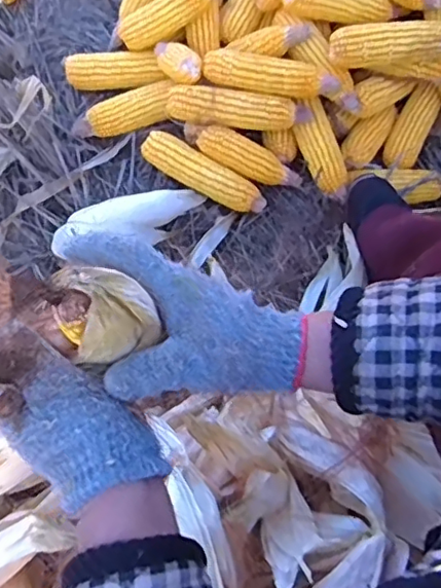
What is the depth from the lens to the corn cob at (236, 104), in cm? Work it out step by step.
Edges: (165, 102), (307, 117)
True size parallel to the image plane ~ 22.2 cm
Size in the image = sqrt((307 - 165)**2 + (117 - 102)**2) = 143 px
Focal length ~ 600 px
Depth = focal length * true size / size in the image = 600 * 22.2 / 143 = 93.1 cm
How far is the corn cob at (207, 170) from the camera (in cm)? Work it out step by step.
Edges: (145, 138), (262, 210)
True size parallel to the image plane ~ 21.6 cm
Size in the image = sqrt((262 - 145)**2 + (210 - 138)**2) = 137 px
Depth = focal length * true size / size in the image = 600 * 21.6 / 137 = 94.6 cm
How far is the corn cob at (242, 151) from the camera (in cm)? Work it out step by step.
Edges: (185, 125), (300, 185)
True size parallel to the image plane ~ 20.6 cm
Size in the image = sqrt((300 - 185)**2 + (185 - 125)**2) = 130 px
Depth = focal length * true size / size in the image = 600 * 20.6 / 130 = 95.1 cm
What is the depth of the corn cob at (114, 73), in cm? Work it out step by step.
Edges: (65, 74), (160, 69)
True size parallel to the image plane ~ 15.9 cm
Size in the image = sqrt((160 - 65)**2 + (74 - 69)**2) = 95 px
Depth = focal length * true size / size in the image = 600 * 15.9 / 95 = 100.4 cm
